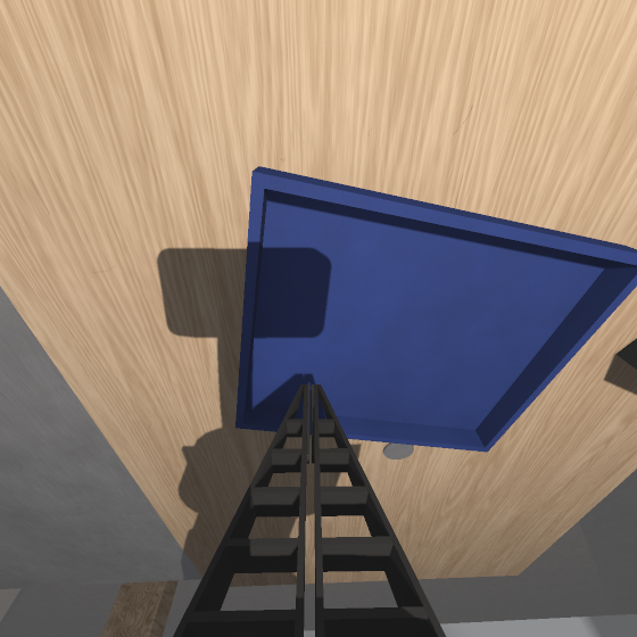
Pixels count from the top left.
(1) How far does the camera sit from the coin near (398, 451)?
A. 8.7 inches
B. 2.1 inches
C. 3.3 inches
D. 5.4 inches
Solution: A
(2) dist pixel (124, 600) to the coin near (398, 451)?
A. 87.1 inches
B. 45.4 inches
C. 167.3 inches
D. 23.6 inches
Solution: A
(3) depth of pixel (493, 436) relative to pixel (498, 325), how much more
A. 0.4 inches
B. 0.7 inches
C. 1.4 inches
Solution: C
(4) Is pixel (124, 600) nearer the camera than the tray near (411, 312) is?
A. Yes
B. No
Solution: B
